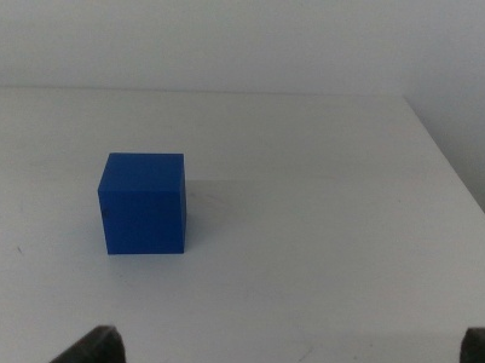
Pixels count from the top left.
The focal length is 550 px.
What's the blue cube's width? Measure in cm. A rough figure will do. Answer in JSON.
Answer:
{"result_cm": 5}
